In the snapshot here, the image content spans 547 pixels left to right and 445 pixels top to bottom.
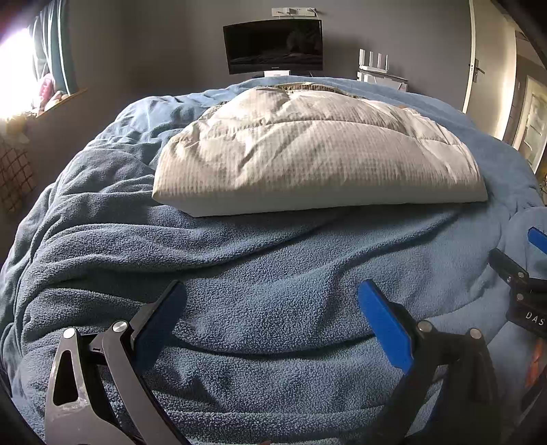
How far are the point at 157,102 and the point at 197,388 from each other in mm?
787

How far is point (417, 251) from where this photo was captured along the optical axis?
0.560ft

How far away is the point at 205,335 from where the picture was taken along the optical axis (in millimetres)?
119

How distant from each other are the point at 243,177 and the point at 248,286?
0.306 ft

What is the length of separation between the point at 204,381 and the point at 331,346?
86 millimetres

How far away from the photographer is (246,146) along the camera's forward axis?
0.631 feet

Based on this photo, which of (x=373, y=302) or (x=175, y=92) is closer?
(x=373, y=302)

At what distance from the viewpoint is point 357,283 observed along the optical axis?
152 millimetres

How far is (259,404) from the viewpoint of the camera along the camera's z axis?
0.283 feet

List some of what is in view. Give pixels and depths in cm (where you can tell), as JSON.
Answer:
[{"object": "dark flat screen", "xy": [273, 44], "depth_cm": 112.5}, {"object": "rumpled blue fleece blanket", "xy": [273, 260], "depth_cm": 16.9}, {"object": "bright window", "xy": [17, 71]}]

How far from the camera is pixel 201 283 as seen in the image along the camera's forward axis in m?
0.157

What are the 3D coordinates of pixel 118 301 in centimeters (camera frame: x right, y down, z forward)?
(-12.7, 6.3, 12.8)

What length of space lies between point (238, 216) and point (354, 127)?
161mm

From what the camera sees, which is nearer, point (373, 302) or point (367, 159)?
point (373, 302)

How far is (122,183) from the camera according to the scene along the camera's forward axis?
0.900 feet

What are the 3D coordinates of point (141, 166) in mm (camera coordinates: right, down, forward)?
(-250, -109, 328)

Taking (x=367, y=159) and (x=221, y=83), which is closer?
(x=367, y=159)

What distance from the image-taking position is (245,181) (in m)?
0.181
